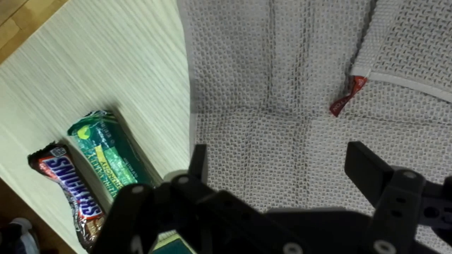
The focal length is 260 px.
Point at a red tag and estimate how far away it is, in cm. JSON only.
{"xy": [360, 80], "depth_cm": 22.0}
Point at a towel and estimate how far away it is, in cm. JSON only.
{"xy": [275, 48], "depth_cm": 22.4}
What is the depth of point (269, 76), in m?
0.233
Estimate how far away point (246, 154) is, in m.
0.259
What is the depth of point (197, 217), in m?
0.098
